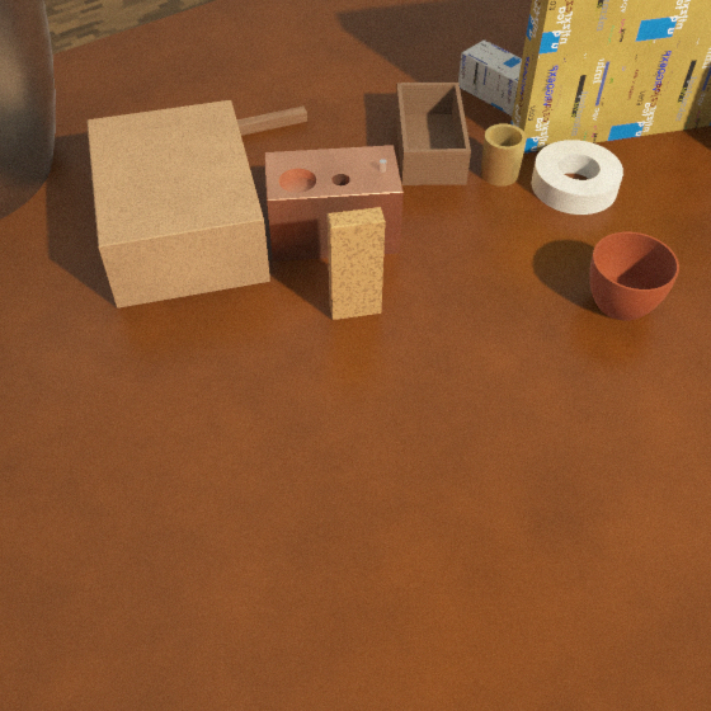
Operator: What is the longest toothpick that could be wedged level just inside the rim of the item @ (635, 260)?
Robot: around 2.1 inches
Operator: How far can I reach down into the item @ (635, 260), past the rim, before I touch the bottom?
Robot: around 1.4 inches
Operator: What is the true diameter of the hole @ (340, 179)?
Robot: around 0.5 inches
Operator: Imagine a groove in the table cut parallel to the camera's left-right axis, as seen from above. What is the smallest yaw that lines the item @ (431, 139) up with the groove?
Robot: around 88°
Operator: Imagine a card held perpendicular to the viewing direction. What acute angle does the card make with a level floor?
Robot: around 39°
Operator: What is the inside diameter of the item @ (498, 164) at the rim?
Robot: around 1.0 inches
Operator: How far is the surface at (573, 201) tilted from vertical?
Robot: around 1°
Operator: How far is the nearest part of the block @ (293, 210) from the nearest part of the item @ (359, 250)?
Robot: around 1.7 inches
